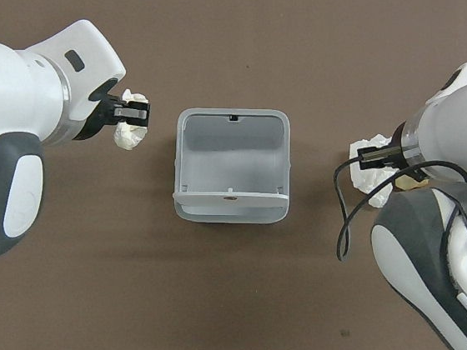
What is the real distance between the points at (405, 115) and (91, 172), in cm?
49.8
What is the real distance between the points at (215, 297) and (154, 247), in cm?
11.8
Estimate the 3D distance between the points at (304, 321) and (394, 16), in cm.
50.3
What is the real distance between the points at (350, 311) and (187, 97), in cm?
41.1
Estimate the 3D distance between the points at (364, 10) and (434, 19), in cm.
11.4
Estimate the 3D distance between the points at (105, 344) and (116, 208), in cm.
20.2
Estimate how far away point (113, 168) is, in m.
0.885
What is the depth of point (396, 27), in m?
0.921
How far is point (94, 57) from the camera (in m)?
0.534
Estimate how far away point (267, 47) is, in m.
0.908
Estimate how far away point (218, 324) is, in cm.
85.1
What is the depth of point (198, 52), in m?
0.905
